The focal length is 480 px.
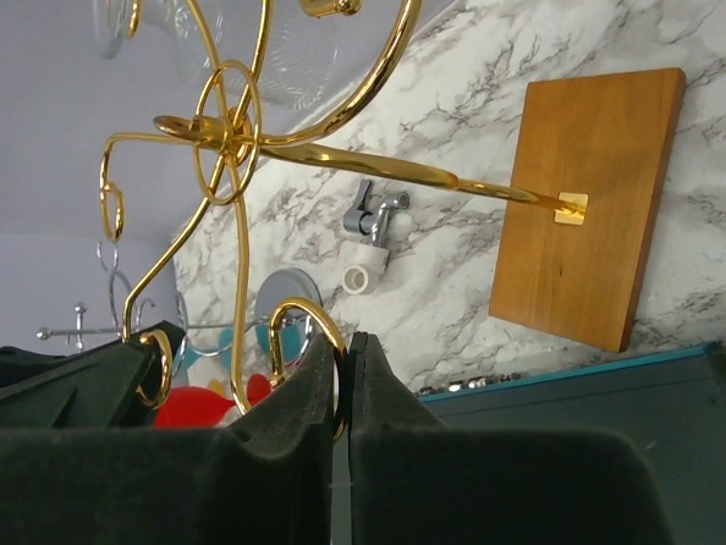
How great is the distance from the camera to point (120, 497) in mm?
30

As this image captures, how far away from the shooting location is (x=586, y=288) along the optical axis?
15.12 inches

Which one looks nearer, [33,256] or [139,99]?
[139,99]

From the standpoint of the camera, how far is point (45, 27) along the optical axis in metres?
0.46

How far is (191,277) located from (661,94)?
830 millimetres

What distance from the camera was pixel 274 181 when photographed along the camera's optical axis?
74.1 centimetres

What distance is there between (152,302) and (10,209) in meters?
0.30

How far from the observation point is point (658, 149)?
1.140ft

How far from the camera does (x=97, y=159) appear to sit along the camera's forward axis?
2.309 ft

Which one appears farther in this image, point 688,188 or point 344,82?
point 344,82

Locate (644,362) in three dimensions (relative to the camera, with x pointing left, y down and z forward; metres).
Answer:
(-0.200, 0.064, 0.332)

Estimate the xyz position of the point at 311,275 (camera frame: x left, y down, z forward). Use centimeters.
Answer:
(7.2, 0.5, 67.4)

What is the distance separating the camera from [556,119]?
402 mm

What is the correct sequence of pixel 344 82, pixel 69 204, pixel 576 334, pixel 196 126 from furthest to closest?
pixel 69 204 > pixel 344 82 > pixel 576 334 > pixel 196 126

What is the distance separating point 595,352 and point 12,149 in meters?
0.74

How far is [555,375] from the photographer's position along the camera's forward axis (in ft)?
1.24

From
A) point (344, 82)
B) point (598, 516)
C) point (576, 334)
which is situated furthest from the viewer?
point (344, 82)

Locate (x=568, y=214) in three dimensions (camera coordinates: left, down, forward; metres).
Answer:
(-0.171, -0.048, 0.394)

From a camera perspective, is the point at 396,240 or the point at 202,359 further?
the point at 202,359

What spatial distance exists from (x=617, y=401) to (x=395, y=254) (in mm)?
287

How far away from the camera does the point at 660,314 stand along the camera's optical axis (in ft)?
1.19

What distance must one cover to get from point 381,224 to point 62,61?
37.9 centimetres

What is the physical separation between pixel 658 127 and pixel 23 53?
0.59 metres
